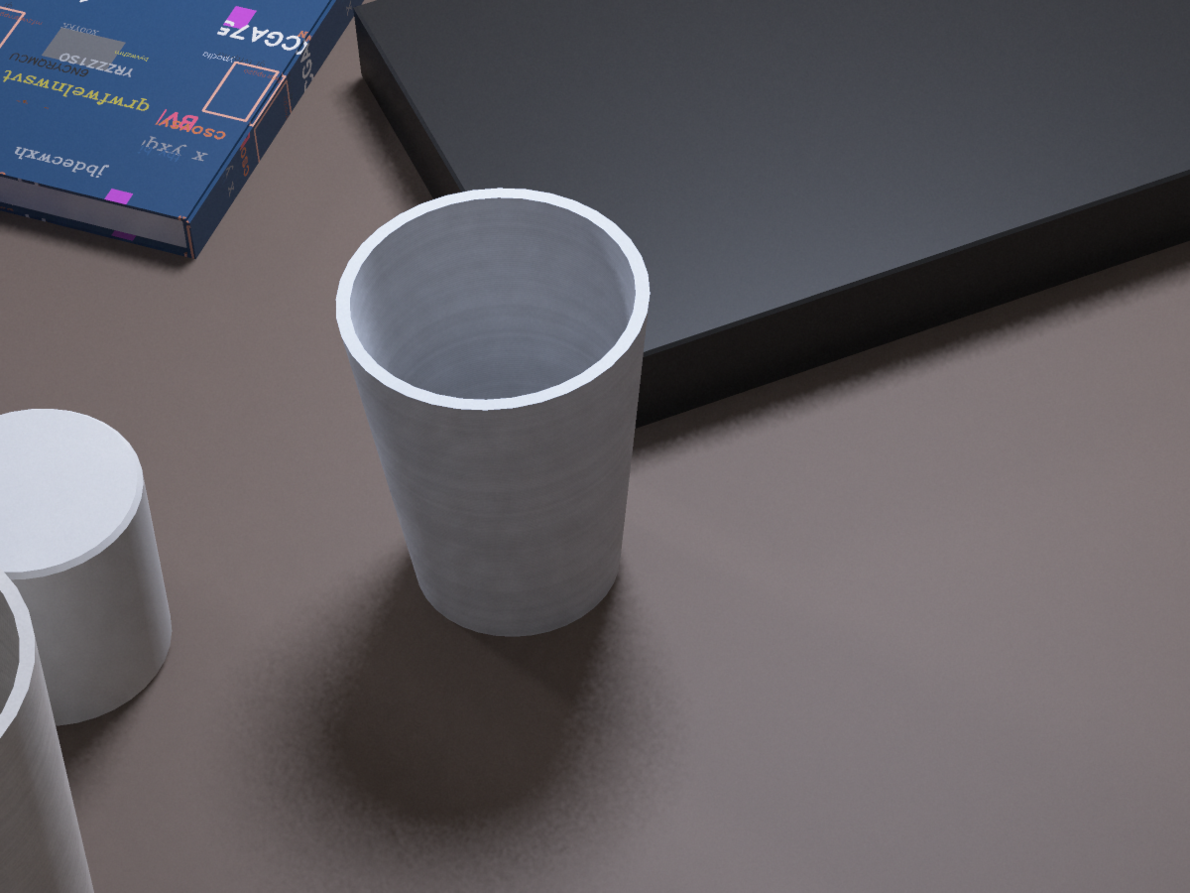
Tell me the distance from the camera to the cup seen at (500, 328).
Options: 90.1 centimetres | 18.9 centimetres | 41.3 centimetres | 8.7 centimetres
90.1 centimetres
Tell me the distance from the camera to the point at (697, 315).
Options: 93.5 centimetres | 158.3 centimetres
93.5 centimetres
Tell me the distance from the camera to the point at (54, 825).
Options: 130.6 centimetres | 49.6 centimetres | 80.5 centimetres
80.5 centimetres
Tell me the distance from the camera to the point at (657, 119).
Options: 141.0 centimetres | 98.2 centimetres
98.2 centimetres
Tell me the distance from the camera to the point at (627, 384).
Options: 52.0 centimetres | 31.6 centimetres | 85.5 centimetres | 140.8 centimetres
85.5 centimetres
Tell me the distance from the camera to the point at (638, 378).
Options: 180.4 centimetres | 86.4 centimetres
86.4 centimetres
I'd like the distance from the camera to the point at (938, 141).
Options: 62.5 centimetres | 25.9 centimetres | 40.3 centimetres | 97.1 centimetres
97.1 centimetres
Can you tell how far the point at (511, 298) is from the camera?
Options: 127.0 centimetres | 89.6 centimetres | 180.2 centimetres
89.6 centimetres
